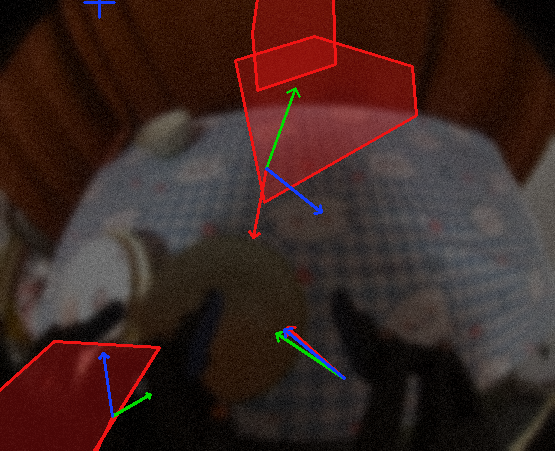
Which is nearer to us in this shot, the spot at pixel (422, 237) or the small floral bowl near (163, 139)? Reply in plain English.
The spot at pixel (422, 237) is closer to the camera.

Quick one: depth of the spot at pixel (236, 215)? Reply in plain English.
Approximately 28.8 cm.

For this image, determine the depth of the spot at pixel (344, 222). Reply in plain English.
Roughly 26.5 cm from the viewpoint.

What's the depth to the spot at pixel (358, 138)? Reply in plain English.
I'd say 36.3 cm.

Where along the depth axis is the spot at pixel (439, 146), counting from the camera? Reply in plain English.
34.6 cm.

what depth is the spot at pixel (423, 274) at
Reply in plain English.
Somewhere near 21.6 cm.

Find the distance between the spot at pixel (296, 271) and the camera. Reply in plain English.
It's 23.8 cm away.

